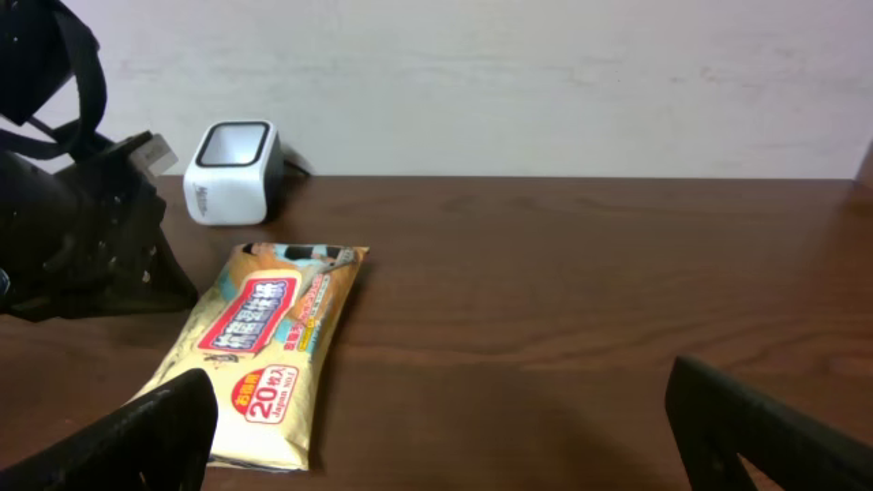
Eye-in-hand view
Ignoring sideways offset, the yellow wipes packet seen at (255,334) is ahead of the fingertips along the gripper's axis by 0.17 m.
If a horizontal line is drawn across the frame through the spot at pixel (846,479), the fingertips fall above it.
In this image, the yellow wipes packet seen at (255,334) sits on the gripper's left.
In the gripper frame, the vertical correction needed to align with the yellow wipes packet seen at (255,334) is 0.10 m down.
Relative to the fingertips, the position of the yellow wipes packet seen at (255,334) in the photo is higher.
